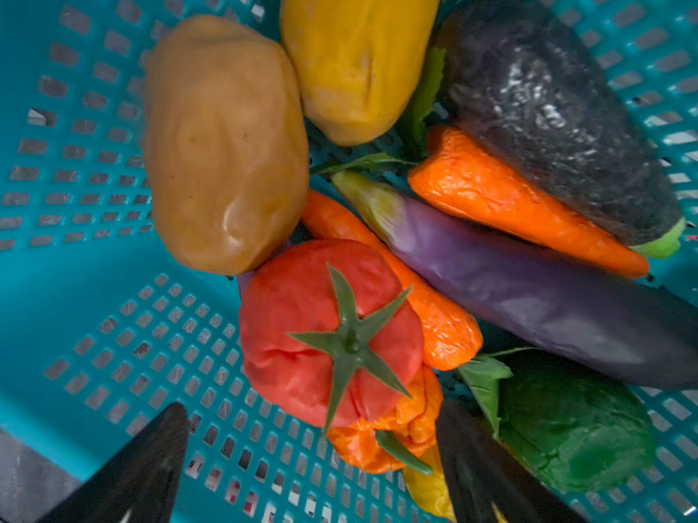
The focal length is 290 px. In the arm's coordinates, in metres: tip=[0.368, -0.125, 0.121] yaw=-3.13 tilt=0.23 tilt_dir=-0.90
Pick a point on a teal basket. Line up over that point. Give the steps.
Teal basket: pixel (55, 318)
Spot straight below the gripper: (311, 398)
Gap right in the picture ~ -0.123 m
Gap up in the picture ~ 0.007 m
Picture right, in the arm's axes = (cos(yaw), sin(yaw)) = (cos(-3.13), sin(-3.13)) = (-1.000, -0.012)
Picture up, in the arm's axes = (-sin(yaw), cos(yaw)) = (0.012, -1.000)
Move = gap right * picture right + gap up * picture up = -0.123 * (-1.000, -0.012) + 0.007 * (0.012, -1.000) = (0.123, -0.006) m
Target = tip + move = (0.368, -0.125) + (0.123, -0.006) = (0.491, -0.131) m
Distance to move = sqrt(0.123**2 + (-0.006)**2) = 0.123 m
Lined up to begin with (within 0.02 m)? 0.123 >= 0.02, so no
